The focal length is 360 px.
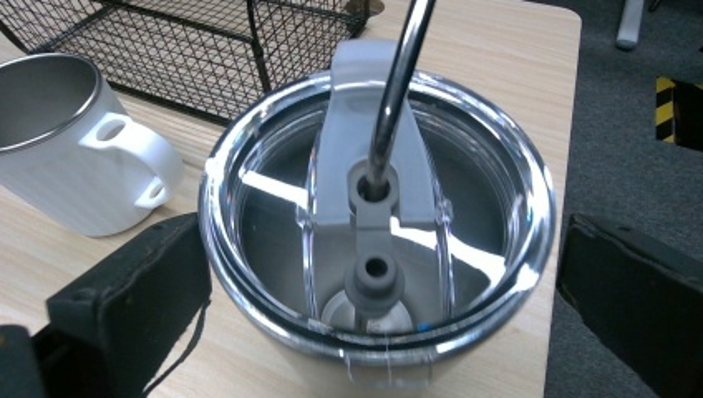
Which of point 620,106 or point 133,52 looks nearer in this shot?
point 133,52

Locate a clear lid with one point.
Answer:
(377, 218)

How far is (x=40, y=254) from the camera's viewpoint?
26.1 centimetres

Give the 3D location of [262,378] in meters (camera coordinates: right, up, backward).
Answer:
(-0.051, -0.105, -0.209)

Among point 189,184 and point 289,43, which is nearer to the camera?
point 189,184

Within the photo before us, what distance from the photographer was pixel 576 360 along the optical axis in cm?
73.7

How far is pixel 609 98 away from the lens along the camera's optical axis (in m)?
1.186

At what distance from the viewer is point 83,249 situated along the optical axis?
10.31 inches

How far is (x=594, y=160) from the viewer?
1046mm

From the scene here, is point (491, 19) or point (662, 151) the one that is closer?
point (491, 19)

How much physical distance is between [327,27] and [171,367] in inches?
14.57

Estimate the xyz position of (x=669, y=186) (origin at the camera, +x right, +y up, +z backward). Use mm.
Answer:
(874, 33, -983)

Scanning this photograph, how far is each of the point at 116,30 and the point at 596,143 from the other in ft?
3.984

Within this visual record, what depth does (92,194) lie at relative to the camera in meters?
0.227

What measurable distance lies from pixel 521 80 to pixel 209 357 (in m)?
0.359

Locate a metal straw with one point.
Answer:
[398, 85]

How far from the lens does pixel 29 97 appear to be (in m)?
0.240

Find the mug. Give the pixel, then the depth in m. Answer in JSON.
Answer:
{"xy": [55, 171], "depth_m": 0.203}

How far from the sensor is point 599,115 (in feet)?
3.760

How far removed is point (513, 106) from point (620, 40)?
1380 millimetres
